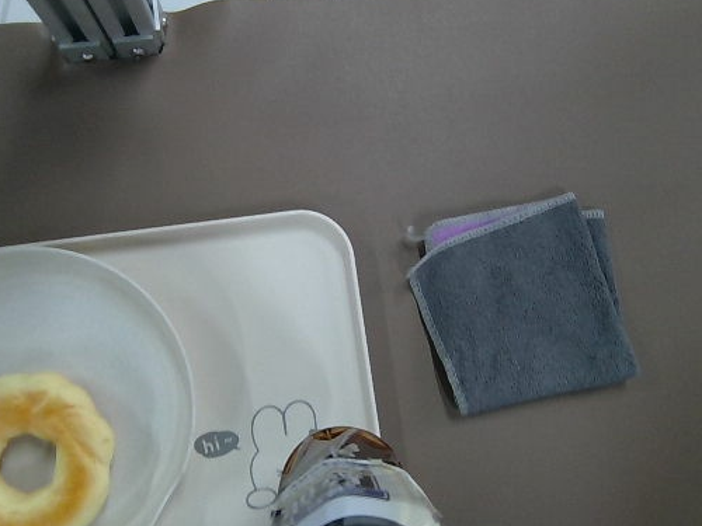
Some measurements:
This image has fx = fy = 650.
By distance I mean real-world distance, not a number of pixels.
The direct distance between the point at (247, 500) and the point at (16, 176) works out to 0.261 m.
The distance of the point at (180, 2) from the point at (622, 100) is about 0.335 m.
Measured from the camera, the point at (247, 500) is 0.408 m away.
The camera's distance to the point at (416, 359) comes out to 0.432 m.
